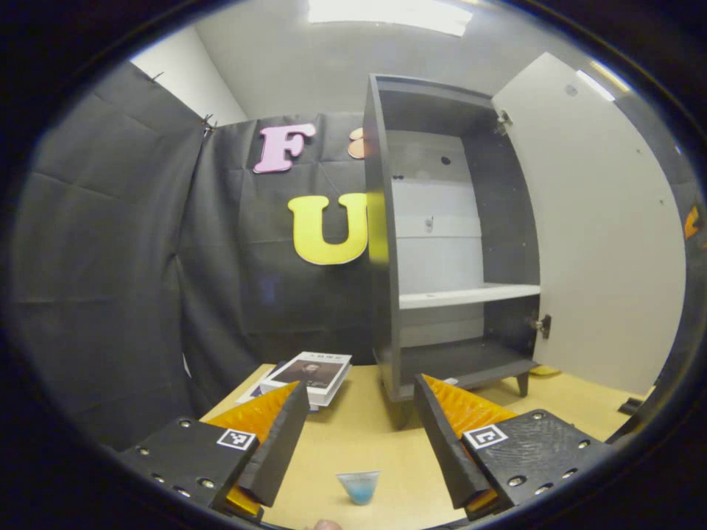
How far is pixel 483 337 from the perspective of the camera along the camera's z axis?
681mm

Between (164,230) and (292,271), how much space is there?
2.087ft

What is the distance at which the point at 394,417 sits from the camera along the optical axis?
0.489 m

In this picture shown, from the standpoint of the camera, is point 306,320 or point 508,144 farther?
point 306,320

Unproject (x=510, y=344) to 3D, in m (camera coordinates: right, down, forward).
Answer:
(0.465, 0.265, 0.548)

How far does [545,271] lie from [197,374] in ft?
4.506

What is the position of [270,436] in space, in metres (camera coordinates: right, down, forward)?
(-0.040, 0.090, 0.077)

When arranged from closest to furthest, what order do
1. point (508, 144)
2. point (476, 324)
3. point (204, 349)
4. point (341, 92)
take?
point (508, 144), point (476, 324), point (204, 349), point (341, 92)

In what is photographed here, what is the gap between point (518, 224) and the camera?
1.693ft

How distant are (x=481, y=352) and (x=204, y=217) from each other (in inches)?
48.57

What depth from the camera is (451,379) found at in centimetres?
43.7

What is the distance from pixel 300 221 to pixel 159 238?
648mm

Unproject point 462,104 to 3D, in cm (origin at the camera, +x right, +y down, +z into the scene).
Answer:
(31.8, -54.6, 48.8)

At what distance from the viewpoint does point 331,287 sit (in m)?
0.916

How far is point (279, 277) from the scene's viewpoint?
912 millimetres

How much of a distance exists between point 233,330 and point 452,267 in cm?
90.2

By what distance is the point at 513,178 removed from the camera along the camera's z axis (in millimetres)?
510

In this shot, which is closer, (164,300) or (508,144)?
(508,144)

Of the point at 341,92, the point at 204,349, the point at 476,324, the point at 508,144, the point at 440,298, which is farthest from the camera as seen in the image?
the point at 341,92

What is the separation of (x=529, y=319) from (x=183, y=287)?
1274mm

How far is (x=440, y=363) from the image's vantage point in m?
0.544

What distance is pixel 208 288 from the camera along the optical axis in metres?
0.873
